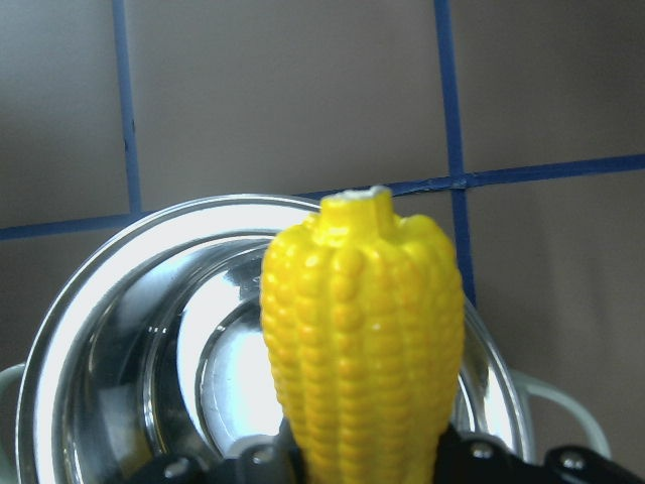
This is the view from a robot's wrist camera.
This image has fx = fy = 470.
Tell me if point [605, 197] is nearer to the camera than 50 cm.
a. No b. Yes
b
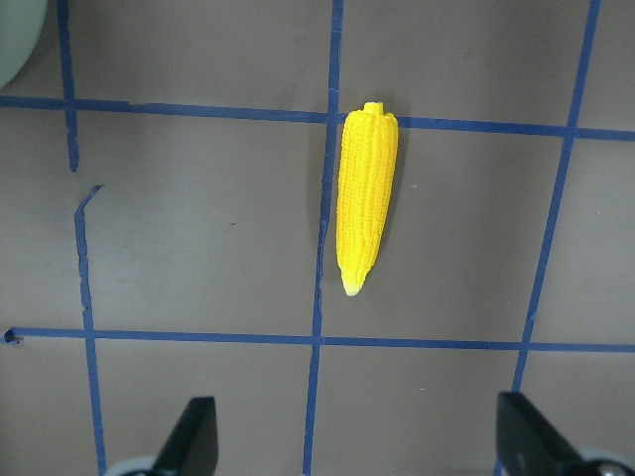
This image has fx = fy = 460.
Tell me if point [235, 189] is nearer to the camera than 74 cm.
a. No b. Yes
b
